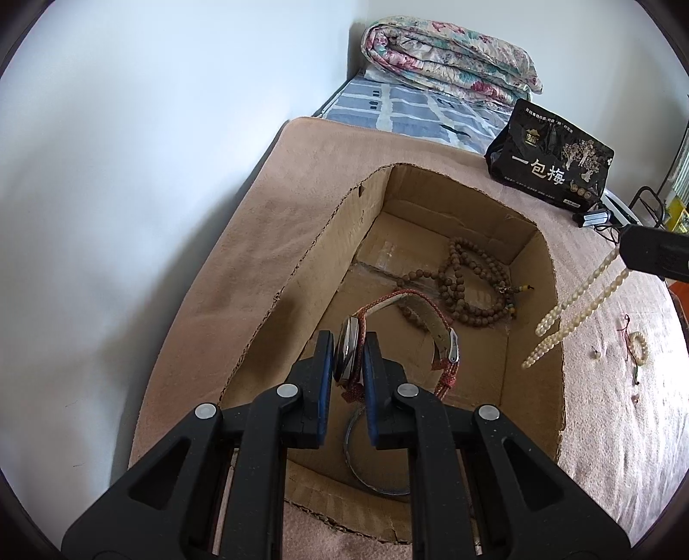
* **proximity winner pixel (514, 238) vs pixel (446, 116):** Pixel (514, 238)
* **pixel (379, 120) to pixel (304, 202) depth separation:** 22.0 cm
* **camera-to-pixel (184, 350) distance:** 16.8 cm
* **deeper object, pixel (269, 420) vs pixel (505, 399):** Pixel (505, 399)
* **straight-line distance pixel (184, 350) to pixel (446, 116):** 75.6 cm
